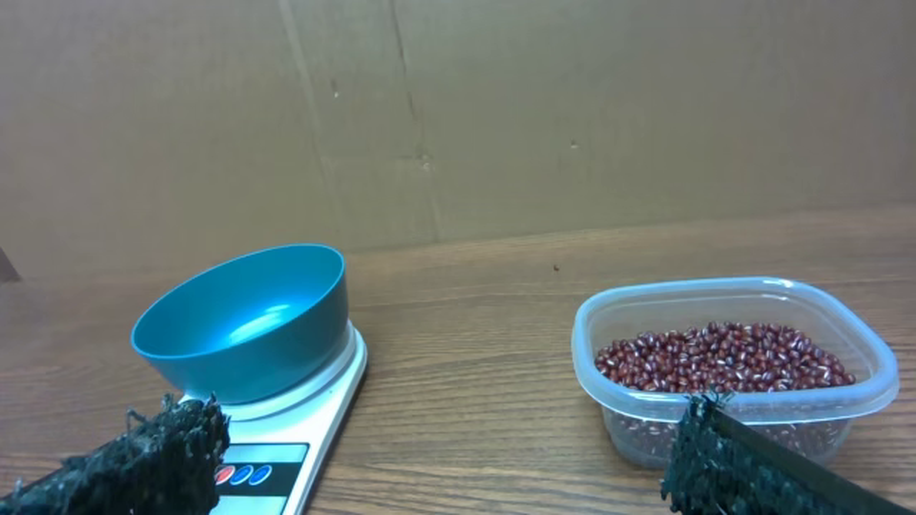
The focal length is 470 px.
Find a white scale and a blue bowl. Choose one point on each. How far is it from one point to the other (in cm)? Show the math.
White scale: at (284, 428), depth ≈ 34.0 cm
Blue bowl: at (221, 358), depth ≈ 30.6 cm
Gap across the image ≈ 6.6 cm
Depth gap = 34.0 - 30.6 = 3.4 cm
Straight-line distance = √(gap across the image² + depth gap²) = √(6.6² + 3.4²) = 7.4 cm
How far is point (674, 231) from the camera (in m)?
0.56
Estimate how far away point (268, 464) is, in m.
0.32
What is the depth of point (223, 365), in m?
0.31
